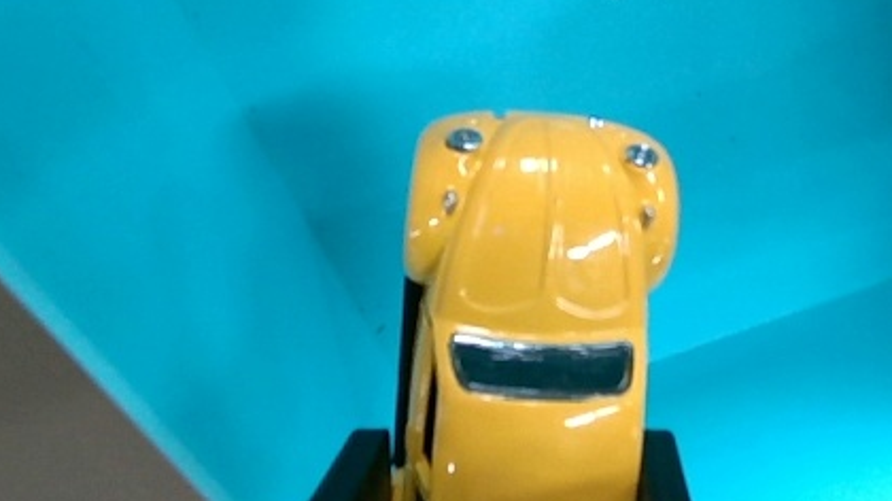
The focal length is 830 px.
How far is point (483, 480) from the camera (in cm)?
12.7
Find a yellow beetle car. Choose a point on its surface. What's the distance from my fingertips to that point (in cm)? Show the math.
Where the fingertips would meet: at (515, 476), depth ≈ 16.4 cm
Yellow beetle car: at (544, 215), depth ≈ 13.1 cm
Ahead = object depth - fingertip depth = 13.1 - 16.4 = -3.3 cm
Right of the fingertips ≈ 0.7 cm
Down from the fingertips ≈ -5.4 cm
Straight-line distance = √(ahead² + right² + down²) = √((-3.3)² + 0.7² + (-5.4)²) = 6.4 cm
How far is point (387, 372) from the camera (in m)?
0.287
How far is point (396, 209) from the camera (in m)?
0.256
